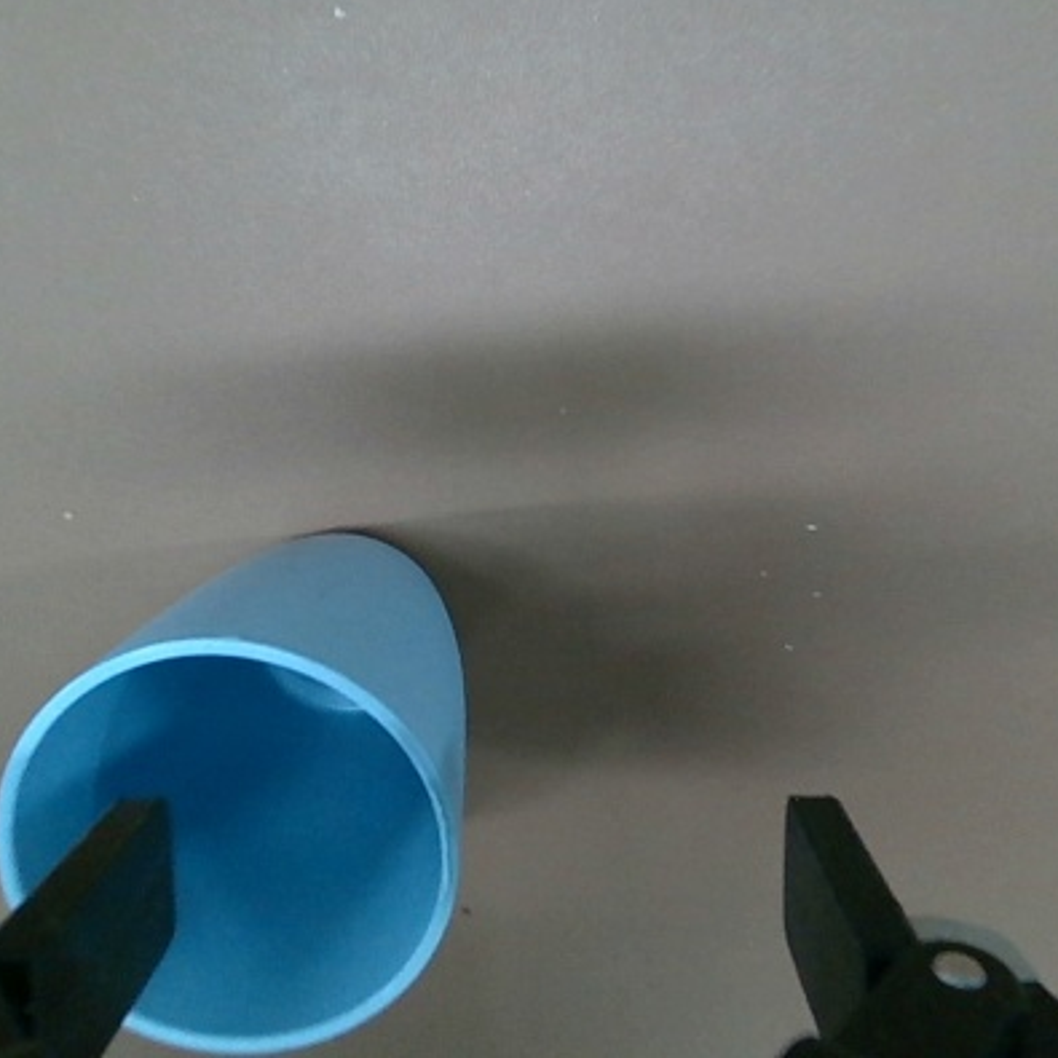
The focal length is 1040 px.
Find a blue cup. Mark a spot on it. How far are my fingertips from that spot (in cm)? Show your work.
Where the fingertips would meet: at (481, 819), depth ≈ 16.4 cm
Blue cup: at (285, 708), depth ≈ 26.5 cm
Forward = object depth - fingertip depth = 26.5 - 16.4 = 10.1 cm
Right of the fingertips ≈ -5.6 cm
Down from the fingertips ≈ 1.0 cm
Straight-line distance = √(forward² + right² + down²) = √(10.1² + (-5.6)² + 1.0²) = 11.6 cm
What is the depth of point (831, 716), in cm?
27.7
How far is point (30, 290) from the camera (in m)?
0.25
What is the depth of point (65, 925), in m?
0.12
